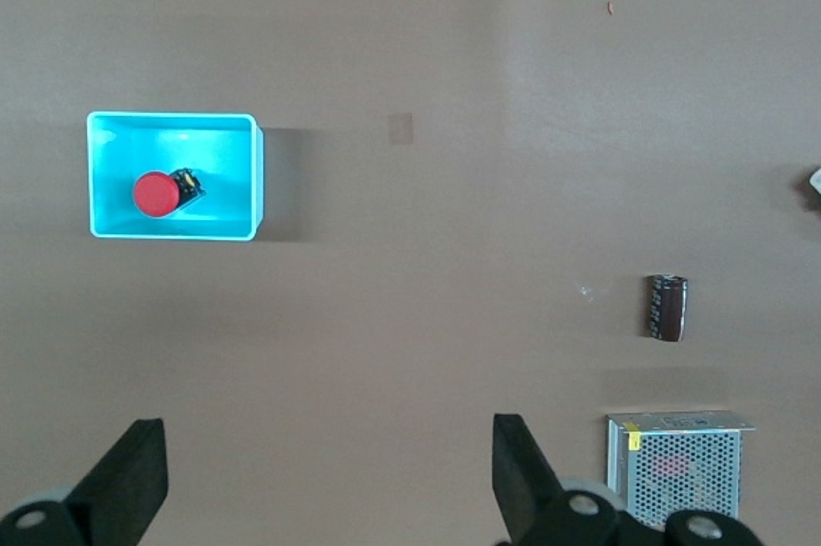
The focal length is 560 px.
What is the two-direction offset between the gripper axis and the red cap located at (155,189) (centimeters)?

16.9 centimeters left and 6.2 centimeters up

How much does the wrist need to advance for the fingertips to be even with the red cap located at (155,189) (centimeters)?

~30.6 centimeters

